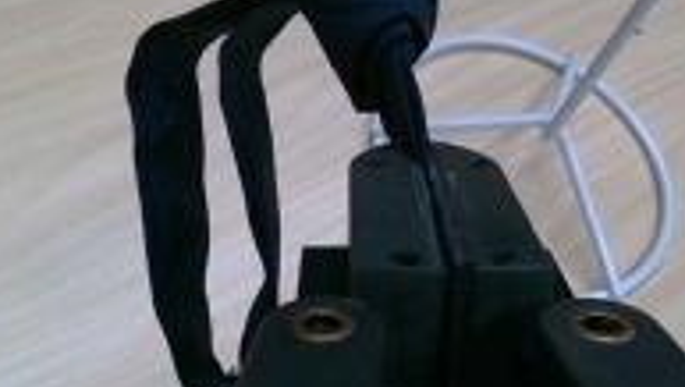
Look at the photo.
Prompt: please estimate depth for point <555, 378>
A) 7.2cm
B) 62.9cm
C) 14.9cm
D) 30.6cm
Response: A)

Prompt: please estimate depth for point <33, 204>
A) 14.9cm
B) 8.3cm
C) 26.7cm
Response: C)

Prompt: please estimate depth for point <23, 133>
A) 16.0cm
B) 28.0cm
Response: B)

Prompt: please estimate depth for point <5, 65>
A) 29.4cm
B) 41.4cm
Response: A)

Prompt: please estimate depth for point <644, 207>
A) 33.2cm
B) 15.3cm
Response: A)

Prompt: please estimate depth for point <392, 186>
A) 10.8cm
B) 5.3cm
C) 2.6cm
Response: A)

